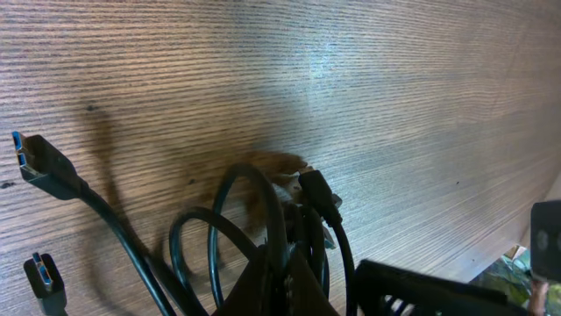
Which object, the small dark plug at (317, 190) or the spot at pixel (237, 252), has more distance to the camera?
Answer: the spot at pixel (237, 252)
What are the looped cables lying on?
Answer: They are on a surface with a wood-grain pattern.
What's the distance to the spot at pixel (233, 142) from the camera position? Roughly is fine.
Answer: 16 centimeters
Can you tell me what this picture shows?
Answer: It shows a bundle of black cables, some with blue-tipped plugs, on a wood-grain surface, with dark gripper parts at the lower right edge.
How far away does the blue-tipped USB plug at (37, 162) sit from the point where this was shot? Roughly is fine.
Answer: 9 centimeters
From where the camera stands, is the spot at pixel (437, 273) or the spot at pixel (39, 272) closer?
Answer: the spot at pixel (39, 272)
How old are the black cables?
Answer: Can't tell from the photo.
